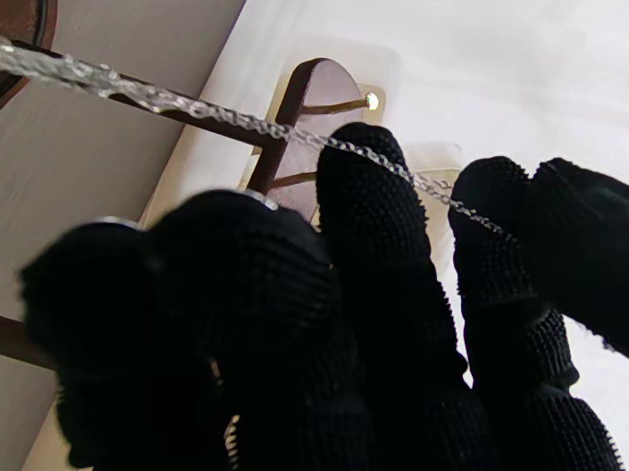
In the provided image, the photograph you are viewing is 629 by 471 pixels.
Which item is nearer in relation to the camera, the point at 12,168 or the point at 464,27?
the point at 12,168

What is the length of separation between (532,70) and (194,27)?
33.9 centimetres

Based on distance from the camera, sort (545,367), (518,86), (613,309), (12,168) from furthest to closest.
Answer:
(518,86) → (12,168) → (545,367) → (613,309)

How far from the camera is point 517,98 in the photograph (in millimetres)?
477

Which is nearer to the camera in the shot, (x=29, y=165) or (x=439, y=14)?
(x=29, y=165)

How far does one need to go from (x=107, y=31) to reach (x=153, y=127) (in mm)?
114

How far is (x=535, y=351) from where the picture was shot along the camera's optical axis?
0.326 ft

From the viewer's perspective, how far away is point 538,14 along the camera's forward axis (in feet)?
1.63

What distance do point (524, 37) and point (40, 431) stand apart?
59.2 centimetres

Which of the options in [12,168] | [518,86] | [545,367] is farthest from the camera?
[518,86]

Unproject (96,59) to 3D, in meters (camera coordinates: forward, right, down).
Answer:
(0.377, -0.150, -0.125)

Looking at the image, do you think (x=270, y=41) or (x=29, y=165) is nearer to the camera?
(x=29, y=165)

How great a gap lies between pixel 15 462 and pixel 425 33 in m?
0.54

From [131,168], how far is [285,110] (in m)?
0.24

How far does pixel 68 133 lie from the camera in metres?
0.38

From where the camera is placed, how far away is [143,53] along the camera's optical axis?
0.43 m

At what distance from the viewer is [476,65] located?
0.49 m

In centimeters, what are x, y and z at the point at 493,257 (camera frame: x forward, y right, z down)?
(10.1, 3.9, 0.5)

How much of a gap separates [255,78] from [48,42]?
221 mm

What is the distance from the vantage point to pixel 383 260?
97mm

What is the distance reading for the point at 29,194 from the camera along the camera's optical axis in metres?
0.36

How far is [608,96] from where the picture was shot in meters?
0.46

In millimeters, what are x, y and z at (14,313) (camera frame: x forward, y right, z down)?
(386, -205, 55)
